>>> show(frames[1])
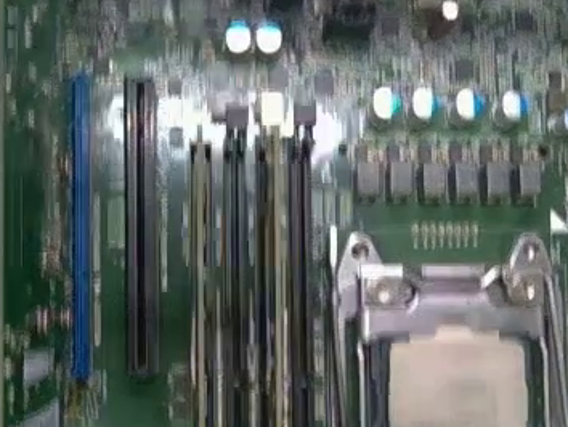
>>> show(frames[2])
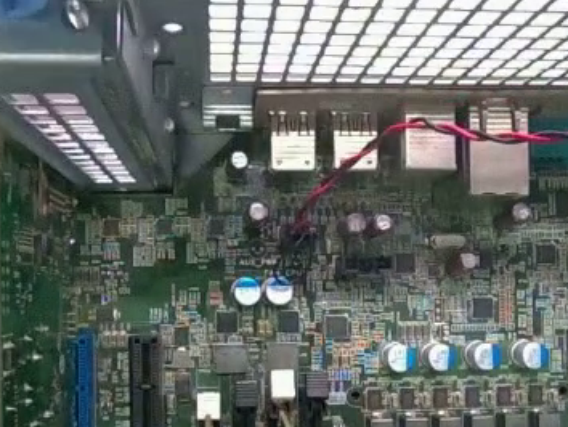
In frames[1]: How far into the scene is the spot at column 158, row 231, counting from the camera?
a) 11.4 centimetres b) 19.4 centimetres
b

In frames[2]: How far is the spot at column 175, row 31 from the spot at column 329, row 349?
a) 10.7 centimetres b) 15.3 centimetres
a

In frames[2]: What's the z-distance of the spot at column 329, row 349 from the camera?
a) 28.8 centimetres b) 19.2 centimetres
b

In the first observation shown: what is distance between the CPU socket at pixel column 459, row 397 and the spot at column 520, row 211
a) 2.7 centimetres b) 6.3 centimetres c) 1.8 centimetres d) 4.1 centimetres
b

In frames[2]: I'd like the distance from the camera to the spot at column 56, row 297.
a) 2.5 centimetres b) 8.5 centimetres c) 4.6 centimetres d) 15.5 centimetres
d

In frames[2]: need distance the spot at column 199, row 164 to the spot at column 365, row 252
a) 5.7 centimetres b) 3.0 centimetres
a

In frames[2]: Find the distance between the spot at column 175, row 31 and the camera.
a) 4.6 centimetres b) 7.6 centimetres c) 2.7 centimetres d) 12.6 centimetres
d

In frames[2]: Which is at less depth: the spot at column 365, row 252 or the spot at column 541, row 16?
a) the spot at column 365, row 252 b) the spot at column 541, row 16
b

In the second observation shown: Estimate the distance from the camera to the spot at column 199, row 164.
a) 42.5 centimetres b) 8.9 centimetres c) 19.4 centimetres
c

